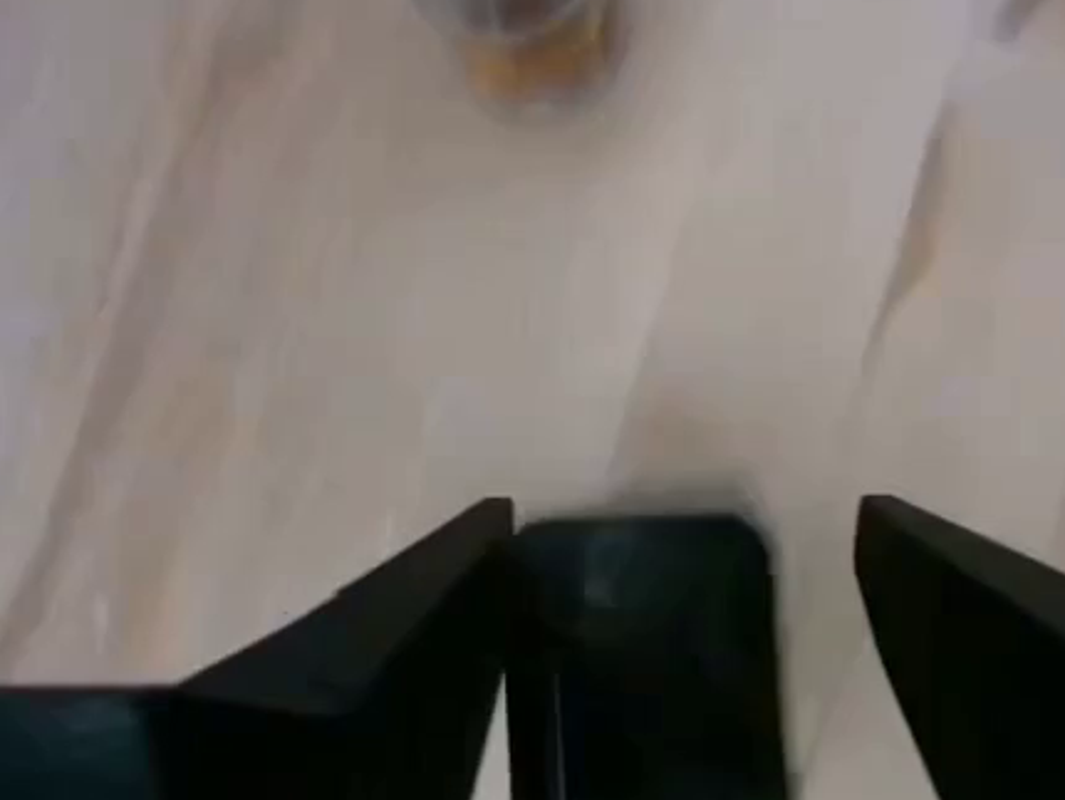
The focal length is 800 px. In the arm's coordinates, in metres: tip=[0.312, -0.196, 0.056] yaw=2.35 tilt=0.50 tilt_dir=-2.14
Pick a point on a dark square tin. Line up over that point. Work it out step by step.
Dark square tin: pixel (645, 660)
Going straight down, the gripper lands at: (665, 534)
Error right in the picture: about -0.001 m
Error up in the picture: about -0.013 m
Picture right, in the arm's axes = (cos(yaw), sin(yaw)) = (cos(2.35), sin(2.35)) = (-0.703, 0.711)
Picture up, in the arm's axes = (-sin(yaw), cos(yaw)) = (-0.711, -0.703)
Move = error right * picture right + error up * picture up = -0.001 * (-0.703, 0.711) + (-0.013) * (-0.711, -0.703) = (0.010, 0.008) m
Target = tip + move = (0.312, -0.196) + (0.010, 0.008) = (0.322, -0.188) m
Distance to move = sqrt(0.010^2 + 0.008^2) = 0.013 m
Lined up before moving (within 0.02 m)? 0.013 < 0.02, so yes
